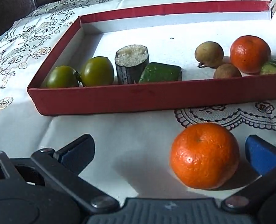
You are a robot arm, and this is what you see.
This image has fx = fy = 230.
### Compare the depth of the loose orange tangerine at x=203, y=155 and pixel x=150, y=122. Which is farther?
Pixel x=150, y=122.

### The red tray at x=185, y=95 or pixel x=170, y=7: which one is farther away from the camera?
Pixel x=170, y=7.

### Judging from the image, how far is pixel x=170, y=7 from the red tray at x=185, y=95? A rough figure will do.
0.19 metres.

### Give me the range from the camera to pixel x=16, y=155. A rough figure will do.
0.19 metres.

